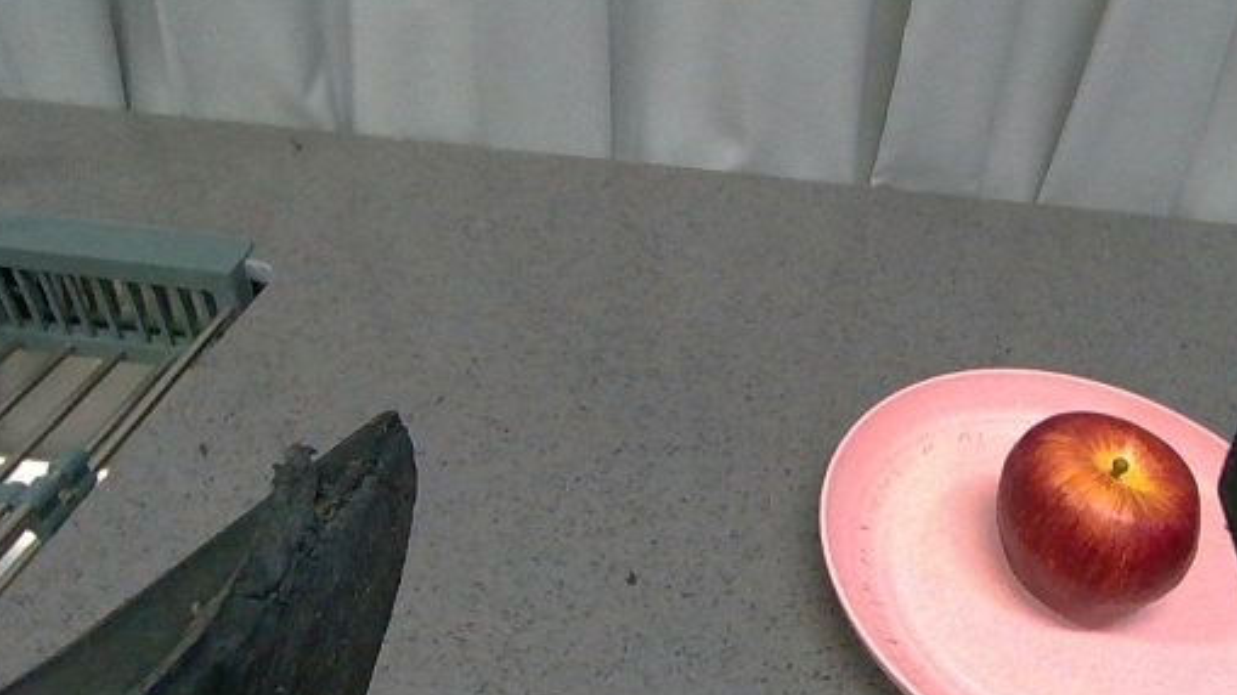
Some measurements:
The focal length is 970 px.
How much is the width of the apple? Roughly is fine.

About 81 mm.

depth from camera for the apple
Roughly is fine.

About 380 mm.

